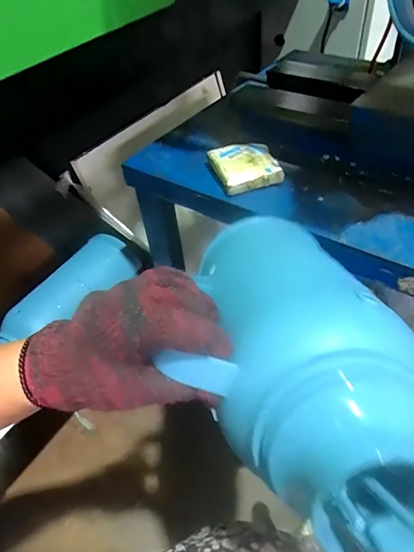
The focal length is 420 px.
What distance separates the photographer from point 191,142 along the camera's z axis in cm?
70.8

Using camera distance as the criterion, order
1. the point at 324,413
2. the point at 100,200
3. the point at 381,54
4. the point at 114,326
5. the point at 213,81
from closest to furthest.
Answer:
1. the point at 324,413
2. the point at 114,326
3. the point at 381,54
4. the point at 100,200
5. the point at 213,81

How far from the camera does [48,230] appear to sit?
1.03 m

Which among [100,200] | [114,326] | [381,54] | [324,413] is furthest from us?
[100,200]

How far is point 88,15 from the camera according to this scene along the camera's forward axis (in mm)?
512

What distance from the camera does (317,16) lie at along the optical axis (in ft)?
3.84

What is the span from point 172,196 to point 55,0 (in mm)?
333

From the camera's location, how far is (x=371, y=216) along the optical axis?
1.774ft

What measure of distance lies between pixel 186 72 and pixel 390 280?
73.8cm

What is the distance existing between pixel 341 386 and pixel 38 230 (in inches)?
37.34

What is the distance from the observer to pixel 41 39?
45.2cm

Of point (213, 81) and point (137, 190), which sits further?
point (213, 81)

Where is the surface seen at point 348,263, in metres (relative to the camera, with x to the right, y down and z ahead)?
(0.177, -0.015, 0.520)

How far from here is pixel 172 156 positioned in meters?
0.69

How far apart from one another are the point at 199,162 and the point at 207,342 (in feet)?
1.54

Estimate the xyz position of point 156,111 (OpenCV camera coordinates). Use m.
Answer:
(-0.121, -0.394, 0.999)

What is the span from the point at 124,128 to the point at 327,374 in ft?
2.80

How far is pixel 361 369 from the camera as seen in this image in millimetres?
230

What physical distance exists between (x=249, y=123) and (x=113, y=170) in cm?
37.6

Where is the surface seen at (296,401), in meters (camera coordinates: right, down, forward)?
(0.049, 0.069, 0.231)

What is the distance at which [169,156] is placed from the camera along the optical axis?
68.3cm

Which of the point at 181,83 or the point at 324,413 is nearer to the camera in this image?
the point at 324,413

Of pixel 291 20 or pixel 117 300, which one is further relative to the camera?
pixel 291 20
